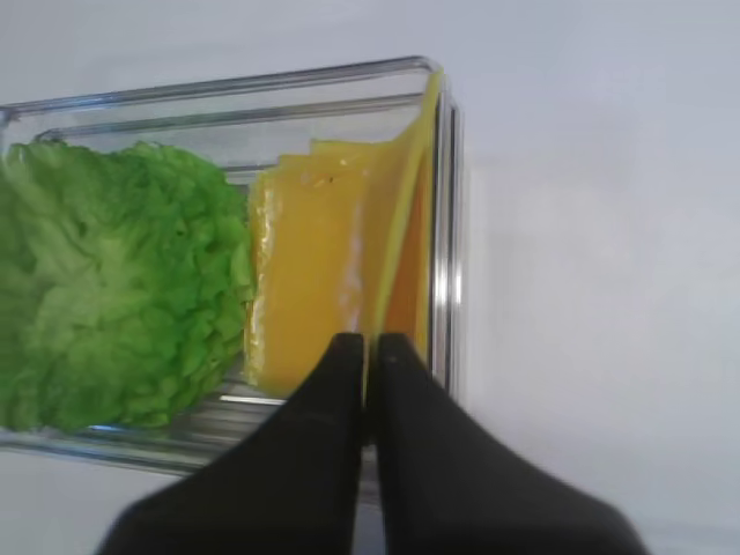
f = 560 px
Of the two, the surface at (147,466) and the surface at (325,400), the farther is the surface at (147,466).
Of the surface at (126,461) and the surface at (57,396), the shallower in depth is the surface at (57,396).
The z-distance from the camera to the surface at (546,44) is 234mm.
